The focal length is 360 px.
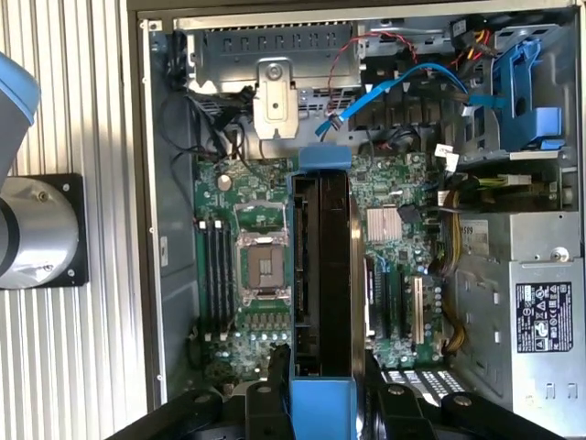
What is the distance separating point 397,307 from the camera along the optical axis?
0.478 metres

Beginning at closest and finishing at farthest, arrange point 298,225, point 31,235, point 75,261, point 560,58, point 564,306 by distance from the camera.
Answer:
point 298,225
point 564,306
point 560,58
point 31,235
point 75,261

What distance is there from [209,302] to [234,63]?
0.300m

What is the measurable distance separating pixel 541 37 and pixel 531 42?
12mm

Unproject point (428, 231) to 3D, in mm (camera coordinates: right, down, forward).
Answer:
(180, 9, 474)

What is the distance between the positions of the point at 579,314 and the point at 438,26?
0.299m

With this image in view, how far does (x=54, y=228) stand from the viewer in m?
0.465

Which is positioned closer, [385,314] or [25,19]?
[385,314]

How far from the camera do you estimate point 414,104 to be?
400 mm

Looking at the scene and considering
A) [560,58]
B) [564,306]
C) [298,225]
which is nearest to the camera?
[298,225]

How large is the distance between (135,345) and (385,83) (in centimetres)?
46.9

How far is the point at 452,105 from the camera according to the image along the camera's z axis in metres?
0.408

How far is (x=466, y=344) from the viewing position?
1.398 ft

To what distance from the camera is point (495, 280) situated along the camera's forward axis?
35.3 centimetres

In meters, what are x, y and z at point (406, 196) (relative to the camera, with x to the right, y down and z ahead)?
(0.152, -0.037, 0.478)

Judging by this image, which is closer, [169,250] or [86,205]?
[169,250]

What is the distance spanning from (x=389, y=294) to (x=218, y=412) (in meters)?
0.412

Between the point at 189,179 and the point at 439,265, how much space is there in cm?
32.3

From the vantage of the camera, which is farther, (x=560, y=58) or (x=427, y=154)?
(x=427, y=154)

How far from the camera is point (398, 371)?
0.477 meters

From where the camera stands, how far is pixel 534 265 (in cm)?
32.6

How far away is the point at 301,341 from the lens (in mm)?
113

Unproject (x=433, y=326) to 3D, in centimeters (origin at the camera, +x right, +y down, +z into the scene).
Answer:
(18.7, 13.6, 47.5)
